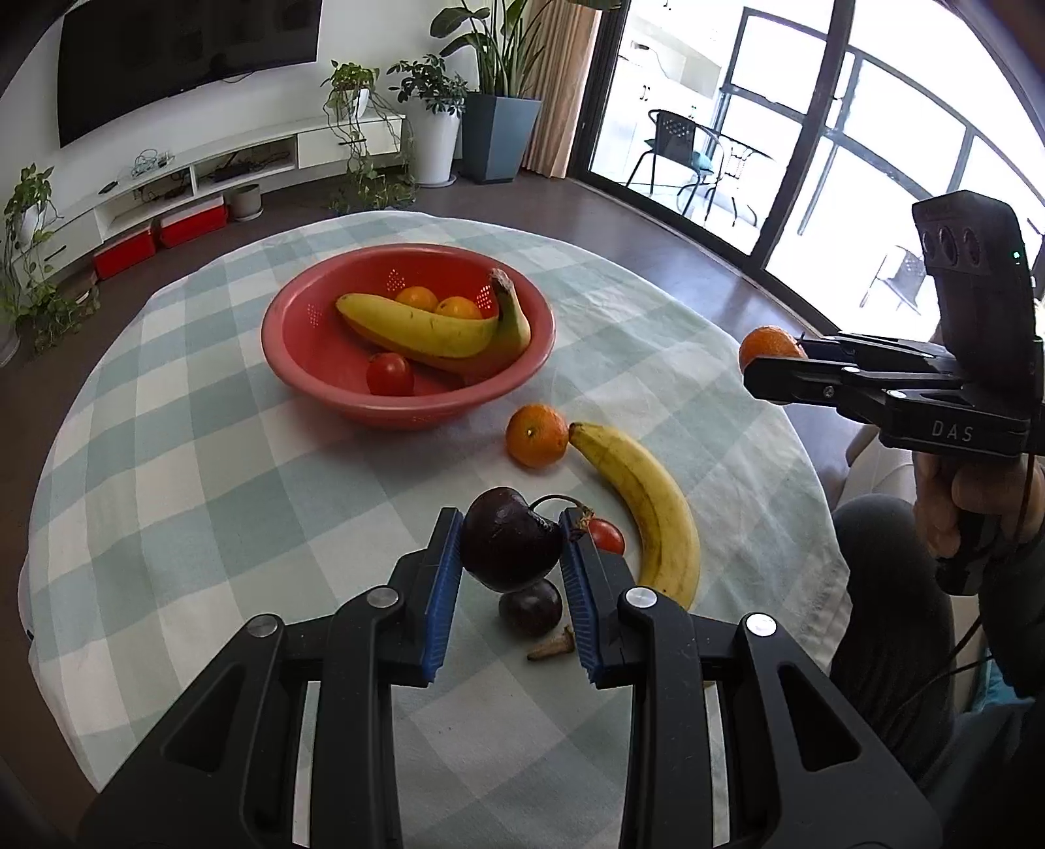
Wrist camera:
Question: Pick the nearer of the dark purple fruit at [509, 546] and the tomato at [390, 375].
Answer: the dark purple fruit

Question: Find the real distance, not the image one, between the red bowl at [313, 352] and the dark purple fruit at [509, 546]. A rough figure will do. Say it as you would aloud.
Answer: twenty-three centimetres

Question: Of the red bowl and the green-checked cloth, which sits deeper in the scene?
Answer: the red bowl

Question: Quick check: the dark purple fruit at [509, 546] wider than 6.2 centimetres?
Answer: no

